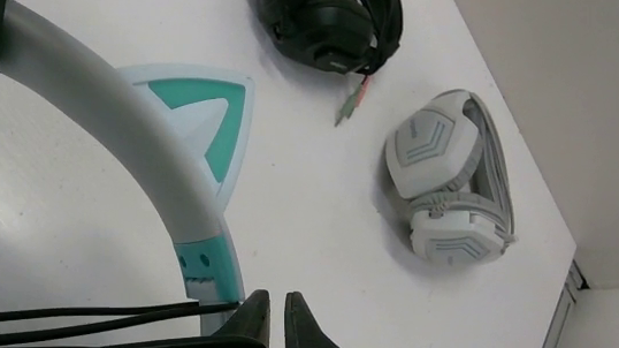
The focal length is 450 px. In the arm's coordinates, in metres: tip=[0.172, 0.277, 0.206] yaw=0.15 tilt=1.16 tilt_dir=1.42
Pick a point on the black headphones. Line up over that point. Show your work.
Black headphones: at (326, 30)
Going straight down, the gripper lands at: (122, 316)
Error right in the picture ≈ 0.131 m
Error up in the picture ≈ 0.238 m
Picture right, in the arm's axes = (cos(yaw), sin(yaw)) = (cos(0.15), sin(0.15)) = (0.989, 0.149)
Picture up, in the arm's axes = (-sin(yaw), cos(yaw)) = (-0.149, 0.989)
Move = error right * picture right + error up * picture up = 0.131 * (0.989, 0.149) + 0.238 * (-0.149, 0.989) = (0.094, 0.255) m
Target = tip + move = (0.172, 0.277) + (0.094, 0.255) = (0.266, 0.532) m
Length of the move = sqrt(0.094^2 + 0.255^2) = 0.272 m
Lined up before moving (within 0.02 m)? 0.272 >= 0.02, so no
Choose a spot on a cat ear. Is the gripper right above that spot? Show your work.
Cat ear: at (206, 103)
Going straight down, the gripper lands at: (122, 316)
Error right in the picture ≈ -0.027 m (measured in the arm's xy plane; from this camera angle, the point appears right of the landing spot)
Error up in the picture ≈ 0.063 m
Picture right, in the arm's axes = (cos(yaw), sin(yaw)) = (cos(0.15), sin(0.15)) = (0.989, 0.149)
Picture up, in the arm's axes = (-sin(yaw), cos(yaw)) = (-0.149, 0.989)
Move = error right * picture right + error up * picture up = -0.027 * (0.989, 0.149) + 0.063 * (-0.149, 0.989) = (-0.036, 0.058) m
Target = tip + move = (0.172, 0.277) + (-0.036, 0.058) = (0.136, 0.335) m
Length of the move = sqrt((-0.036)^2 + 0.058^2) = 0.068 m
Lined up (within 0.02 m)? 0.068 >= 0.02, so no
